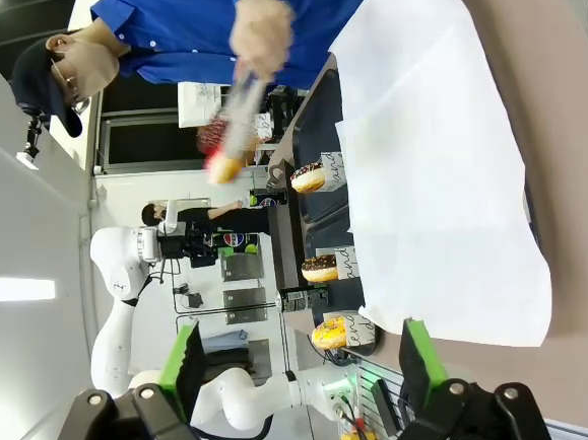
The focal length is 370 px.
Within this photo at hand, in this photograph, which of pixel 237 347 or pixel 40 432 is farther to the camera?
pixel 237 347

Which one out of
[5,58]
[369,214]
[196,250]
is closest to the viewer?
[369,214]

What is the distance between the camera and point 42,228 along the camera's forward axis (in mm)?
2521

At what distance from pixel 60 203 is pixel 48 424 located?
1897 millimetres

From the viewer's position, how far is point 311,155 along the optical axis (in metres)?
0.832

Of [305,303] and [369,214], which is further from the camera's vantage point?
[305,303]

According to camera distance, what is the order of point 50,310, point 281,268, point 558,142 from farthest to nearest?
point 50,310 → point 281,268 → point 558,142

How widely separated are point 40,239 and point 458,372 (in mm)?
3058

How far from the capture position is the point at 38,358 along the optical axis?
2.132 metres

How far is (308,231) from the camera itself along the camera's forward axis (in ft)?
2.909

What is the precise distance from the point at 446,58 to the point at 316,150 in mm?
455

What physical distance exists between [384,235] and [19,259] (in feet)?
8.953

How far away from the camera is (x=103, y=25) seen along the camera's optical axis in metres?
0.614

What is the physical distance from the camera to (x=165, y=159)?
4.111 meters

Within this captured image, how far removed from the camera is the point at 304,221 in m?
0.904

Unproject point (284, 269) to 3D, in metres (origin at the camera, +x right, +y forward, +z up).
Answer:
(-0.028, 1.110, -0.149)

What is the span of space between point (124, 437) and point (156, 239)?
2.503 ft

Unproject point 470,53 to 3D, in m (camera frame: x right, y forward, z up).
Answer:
(0.174, 0.307, 0.164)

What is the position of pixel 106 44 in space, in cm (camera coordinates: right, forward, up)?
(-38.5, 62.7, 36.3)

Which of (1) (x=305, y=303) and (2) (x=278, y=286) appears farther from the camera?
(2) (x=278, y=286)

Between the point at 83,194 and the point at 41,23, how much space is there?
2.023 meters

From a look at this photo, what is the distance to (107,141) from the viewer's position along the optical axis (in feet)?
12.807

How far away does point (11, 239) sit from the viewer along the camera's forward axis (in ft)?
6.871
